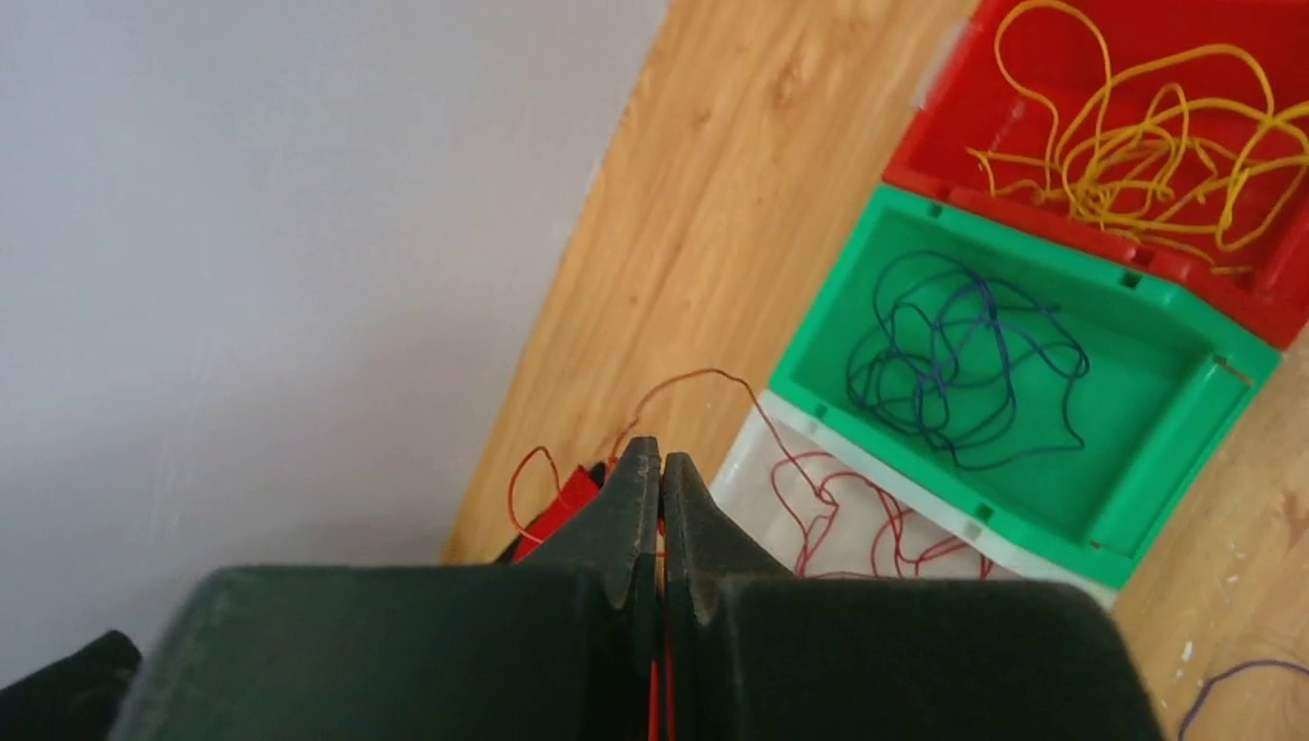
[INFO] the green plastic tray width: 120mm
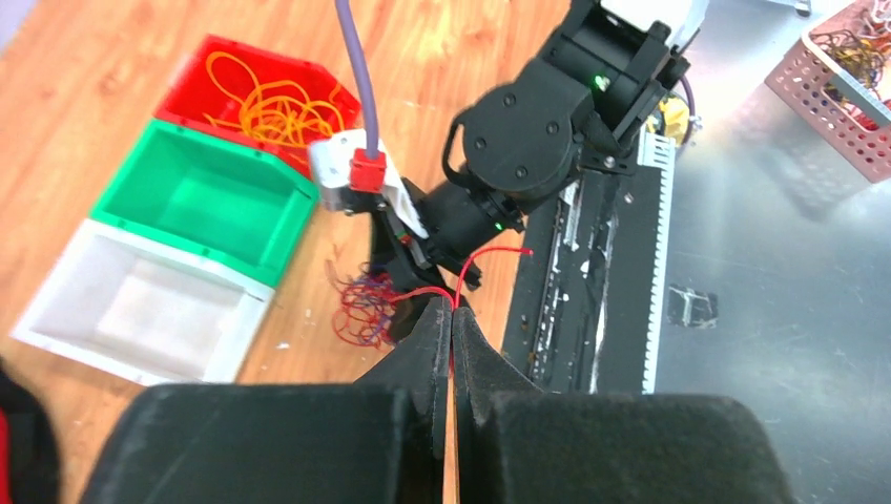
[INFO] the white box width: 121mm
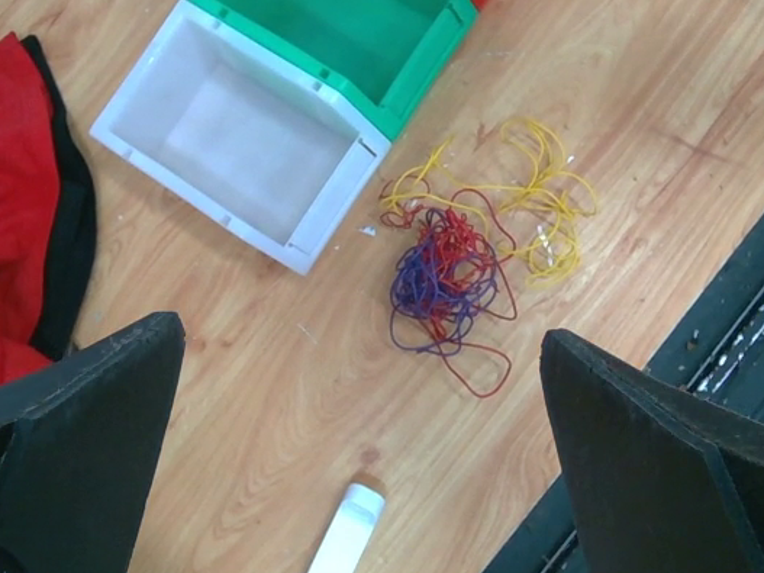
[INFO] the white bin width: 119mm
